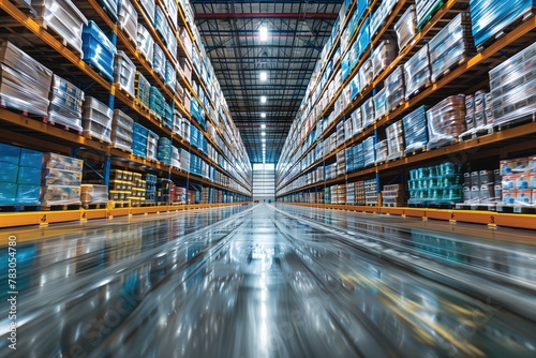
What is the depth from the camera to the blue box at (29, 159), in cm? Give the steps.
Opposite edges: (19, 158), (43, 158)
Real size across the view: about 24.9 cm
Size in pixels = 43 - 19 = 24 px
Focal length: about 230 px
Distance from the camera = focal length * real size / size in pixels = 230 * 24.9 / 24 = 238.6 cm
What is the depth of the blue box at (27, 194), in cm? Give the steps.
Opposite edges: (16, 194), (39, 194)
Real size across the view: about 24.8 cm
Size in pixels = 39 - 16 = 23 px
Distance from the camera = focal length * real size / size in pixels = 230 * 24.8 / 23 = 248.0 cm
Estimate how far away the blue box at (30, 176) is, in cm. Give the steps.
Opposite edges: (17, 175), (41, 175)
Real size across the view: about 24.8 cm
Size in pixels = 41 - 17 = 24 px
Distance from the camera = focal length * real size / size in pixels = 230 * 24.8 / 24 = 237.7 cm
